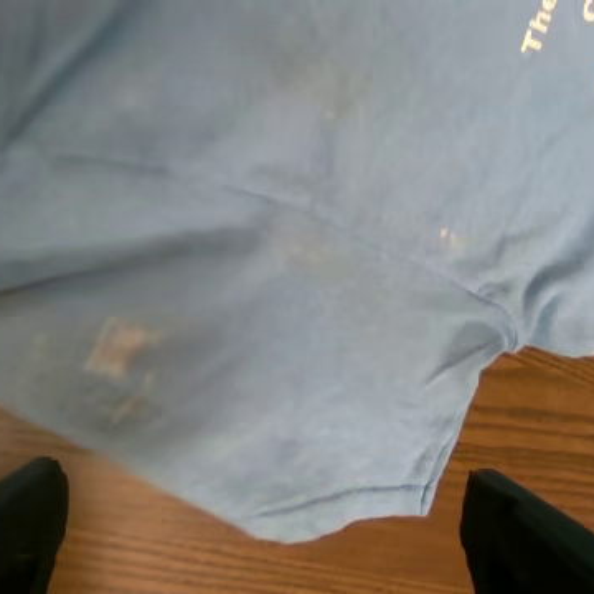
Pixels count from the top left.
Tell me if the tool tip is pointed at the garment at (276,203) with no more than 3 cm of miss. yes
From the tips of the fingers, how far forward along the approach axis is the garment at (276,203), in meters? 0.111 m
